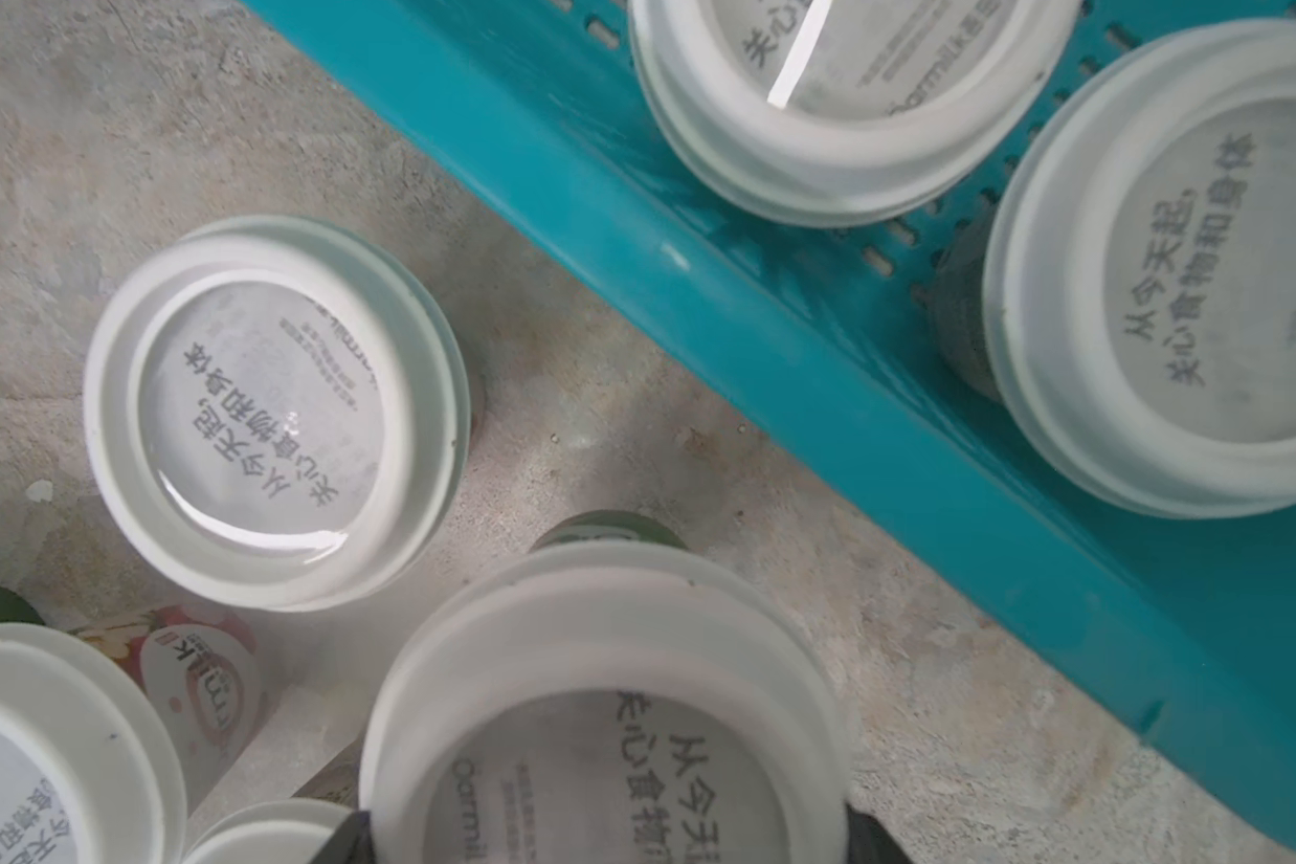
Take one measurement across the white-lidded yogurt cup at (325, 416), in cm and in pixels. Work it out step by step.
Actual size ≈ 7.2 cm
Opposite edges: (85, 393), (468, 431)
Size in pixels = √((468 - 85)² + (431 - 393)²) = 385 px
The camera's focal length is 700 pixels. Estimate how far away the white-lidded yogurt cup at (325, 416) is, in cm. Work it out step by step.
Depth = focal length · actual size / size in pixels = 700 · 7.2 / 385 = 13.1 cm
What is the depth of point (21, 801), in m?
0.154
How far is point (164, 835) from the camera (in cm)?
15.2
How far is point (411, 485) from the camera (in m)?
0.127
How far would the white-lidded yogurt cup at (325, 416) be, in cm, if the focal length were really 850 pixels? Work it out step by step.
Depth = focal length · actual size / size in pixels = 850 · 7.2 / 385 = 15.9 cm
